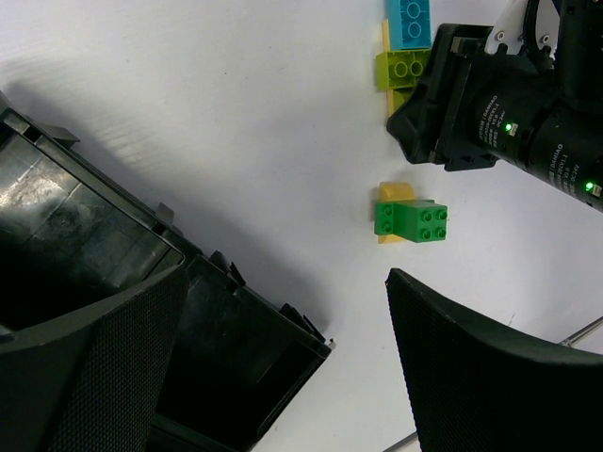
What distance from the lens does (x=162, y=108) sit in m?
0.300

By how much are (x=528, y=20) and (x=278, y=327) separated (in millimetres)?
266

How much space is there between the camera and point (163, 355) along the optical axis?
12.6 cm

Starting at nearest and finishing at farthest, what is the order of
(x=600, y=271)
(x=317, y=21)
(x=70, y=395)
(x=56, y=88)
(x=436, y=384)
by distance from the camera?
1. (x=70, y=395)
2. (x=436, y=384)
3. (x=56, y=88)
4. (x=317, y=21)
5. (x=600, y=271)

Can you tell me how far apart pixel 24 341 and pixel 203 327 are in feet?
0.905

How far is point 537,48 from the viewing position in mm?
230

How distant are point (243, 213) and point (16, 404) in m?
0.279

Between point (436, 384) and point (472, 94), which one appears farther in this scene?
point (472, 94)

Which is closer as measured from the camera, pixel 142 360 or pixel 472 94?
pixel 142 360

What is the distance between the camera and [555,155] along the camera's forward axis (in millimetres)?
195

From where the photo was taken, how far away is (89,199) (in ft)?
0.966

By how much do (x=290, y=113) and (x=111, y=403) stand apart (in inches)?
11.24

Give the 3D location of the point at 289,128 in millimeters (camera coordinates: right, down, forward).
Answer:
(-10, -91, 335)

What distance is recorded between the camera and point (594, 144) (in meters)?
0.177

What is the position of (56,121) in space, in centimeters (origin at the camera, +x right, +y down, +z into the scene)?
(-18.7, -8.2, 28.0)

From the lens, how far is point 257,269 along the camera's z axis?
352 millimetres

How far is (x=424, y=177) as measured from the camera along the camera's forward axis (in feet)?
1.273

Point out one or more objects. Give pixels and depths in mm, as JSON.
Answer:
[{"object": "lime brick", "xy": [403, 68], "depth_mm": 333}, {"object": "green brick", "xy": [415, 222], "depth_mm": 324}, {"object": "light blue brick", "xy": [408, 19], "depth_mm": 326}]
